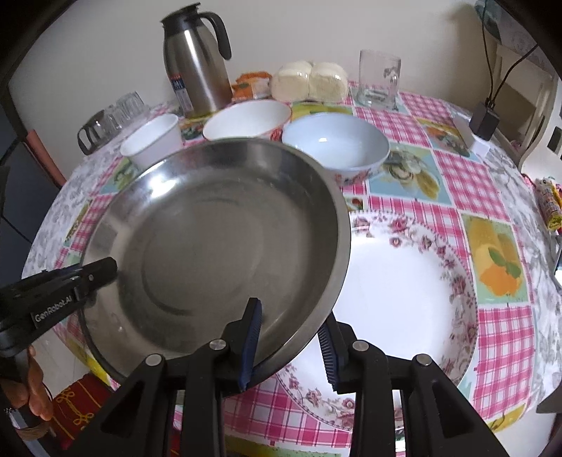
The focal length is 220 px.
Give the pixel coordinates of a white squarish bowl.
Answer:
[152,141]

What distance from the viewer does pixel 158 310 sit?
0.149m

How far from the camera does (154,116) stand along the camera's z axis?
1.508ft

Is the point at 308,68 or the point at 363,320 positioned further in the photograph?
the point at 308,68

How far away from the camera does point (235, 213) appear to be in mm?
183

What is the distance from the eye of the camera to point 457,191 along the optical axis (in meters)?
0.217

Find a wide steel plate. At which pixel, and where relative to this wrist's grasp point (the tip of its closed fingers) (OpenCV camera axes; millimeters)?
(211, 239), offset (-64, -43, 46)

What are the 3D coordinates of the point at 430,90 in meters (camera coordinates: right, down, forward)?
(0.408, -0.440, 0.379)

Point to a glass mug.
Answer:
(378,79)

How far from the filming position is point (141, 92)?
473 millimetres

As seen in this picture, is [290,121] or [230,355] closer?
[230,355]

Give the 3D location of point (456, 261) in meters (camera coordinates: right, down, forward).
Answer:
(0.153, 0.012, 0.147)

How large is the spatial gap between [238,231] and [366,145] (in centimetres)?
18.2

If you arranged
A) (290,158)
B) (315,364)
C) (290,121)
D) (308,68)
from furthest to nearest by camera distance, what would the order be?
(308,68)
(290,121)
(290,158)
(315,364)

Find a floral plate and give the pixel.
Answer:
[404, 281]

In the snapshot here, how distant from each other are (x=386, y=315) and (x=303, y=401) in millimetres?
95

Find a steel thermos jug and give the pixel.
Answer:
(195,67)

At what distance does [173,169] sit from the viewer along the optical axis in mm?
198

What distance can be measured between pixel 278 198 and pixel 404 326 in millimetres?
153

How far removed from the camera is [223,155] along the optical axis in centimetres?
19.8

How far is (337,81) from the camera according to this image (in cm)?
29.6

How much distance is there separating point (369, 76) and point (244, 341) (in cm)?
44.4

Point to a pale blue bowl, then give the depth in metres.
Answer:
(334,141), 0.241 metres
